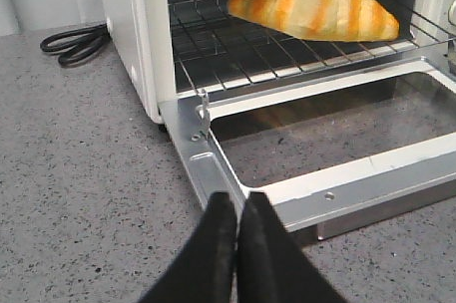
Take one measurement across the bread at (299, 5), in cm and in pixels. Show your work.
Physical span ≈ 14.3 cm
Edge pixels: (227, 3), (384, 9)
Apparent span = √((384 − 227)² + (9 − 3)²) = 157 px
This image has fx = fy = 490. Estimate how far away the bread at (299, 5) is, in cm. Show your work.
Depth = focal length × physical span ÷ apparent span = 490 × 14.3 ÷ 157 = 44.6 cm
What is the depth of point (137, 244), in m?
0.345
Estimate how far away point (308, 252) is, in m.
0.337
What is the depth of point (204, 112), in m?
0.408
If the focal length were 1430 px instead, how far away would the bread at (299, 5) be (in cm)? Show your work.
Depth = focal length × physical span ÷ apparent span = 1430 × 14.3 ÷ 157 = 130.2 cm
